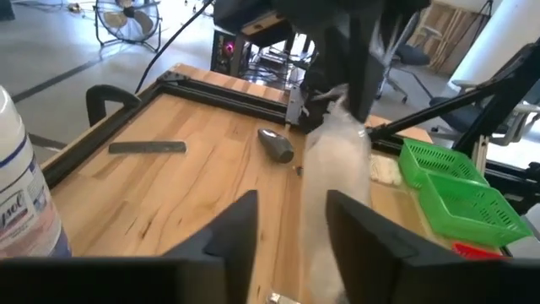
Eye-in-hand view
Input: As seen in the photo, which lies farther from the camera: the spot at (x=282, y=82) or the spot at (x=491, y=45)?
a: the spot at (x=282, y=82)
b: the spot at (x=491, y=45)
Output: b
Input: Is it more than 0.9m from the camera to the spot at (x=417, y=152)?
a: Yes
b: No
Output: b
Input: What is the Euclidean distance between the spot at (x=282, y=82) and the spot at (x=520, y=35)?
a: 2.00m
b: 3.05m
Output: b
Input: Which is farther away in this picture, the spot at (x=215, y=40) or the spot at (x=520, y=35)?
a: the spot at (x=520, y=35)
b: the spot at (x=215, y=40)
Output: a
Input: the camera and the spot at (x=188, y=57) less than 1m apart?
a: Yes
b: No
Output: b
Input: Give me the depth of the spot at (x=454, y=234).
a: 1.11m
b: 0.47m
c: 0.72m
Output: b
